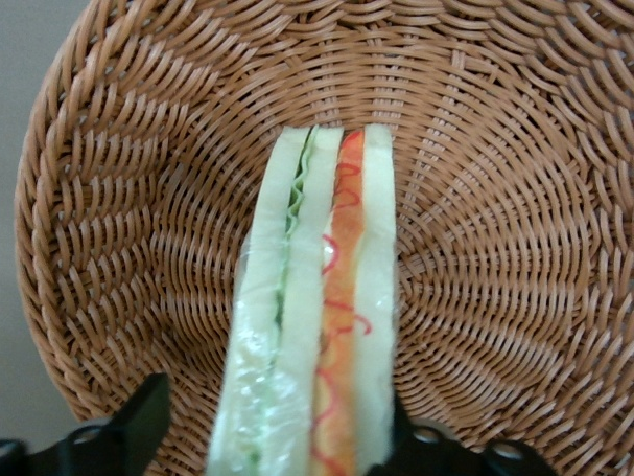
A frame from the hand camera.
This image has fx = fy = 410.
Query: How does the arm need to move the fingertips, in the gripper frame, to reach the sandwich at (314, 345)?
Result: right: 0.015 meters; up: 0.035 meters; back: 0.045 meters
